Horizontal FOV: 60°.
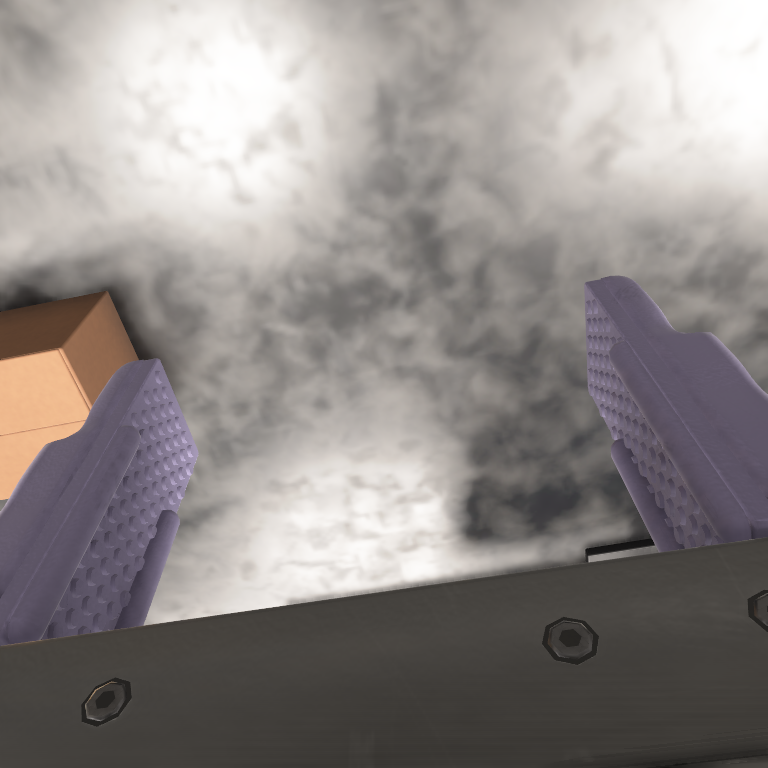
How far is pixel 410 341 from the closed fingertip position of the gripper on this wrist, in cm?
43.2

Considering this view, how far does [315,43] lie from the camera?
458 millimetres

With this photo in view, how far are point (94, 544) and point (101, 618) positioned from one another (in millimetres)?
12

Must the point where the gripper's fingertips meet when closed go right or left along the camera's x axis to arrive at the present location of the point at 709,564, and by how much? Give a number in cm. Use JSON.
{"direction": "right", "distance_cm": 3.2}

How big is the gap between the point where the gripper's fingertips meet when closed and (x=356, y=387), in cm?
45.4

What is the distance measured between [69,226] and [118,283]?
56 millimetres

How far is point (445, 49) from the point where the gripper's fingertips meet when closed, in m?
0.388

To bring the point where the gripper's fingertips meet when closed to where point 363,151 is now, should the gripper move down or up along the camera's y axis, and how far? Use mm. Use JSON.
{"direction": "up", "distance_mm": 172}

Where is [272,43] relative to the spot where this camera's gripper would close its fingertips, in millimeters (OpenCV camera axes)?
(-75, -232, 304)

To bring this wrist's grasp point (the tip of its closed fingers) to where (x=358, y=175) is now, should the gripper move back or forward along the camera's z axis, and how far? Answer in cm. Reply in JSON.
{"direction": "forward", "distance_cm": 35.3}

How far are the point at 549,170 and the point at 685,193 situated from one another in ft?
0.365

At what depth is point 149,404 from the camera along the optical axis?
141 mm

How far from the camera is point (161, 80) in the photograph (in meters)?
0.468

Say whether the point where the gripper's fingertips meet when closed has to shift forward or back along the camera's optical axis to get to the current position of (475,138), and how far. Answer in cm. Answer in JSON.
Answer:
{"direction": "forward", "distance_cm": 34.1}

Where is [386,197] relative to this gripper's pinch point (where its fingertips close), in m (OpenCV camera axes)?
(0.003, -0.142, 0.362)

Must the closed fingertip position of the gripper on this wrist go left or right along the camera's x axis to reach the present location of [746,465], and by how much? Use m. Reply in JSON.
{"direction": "right", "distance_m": 0.048}

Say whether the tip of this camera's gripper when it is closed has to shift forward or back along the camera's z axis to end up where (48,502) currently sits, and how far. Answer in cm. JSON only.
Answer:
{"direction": "back", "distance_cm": 4.5}

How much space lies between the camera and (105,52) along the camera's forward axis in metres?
0.458

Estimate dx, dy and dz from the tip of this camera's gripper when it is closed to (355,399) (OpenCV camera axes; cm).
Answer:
(-2.5, 1.7, 46.0)

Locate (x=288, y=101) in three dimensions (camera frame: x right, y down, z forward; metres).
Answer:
(-0.069, -0.203, 0.477)
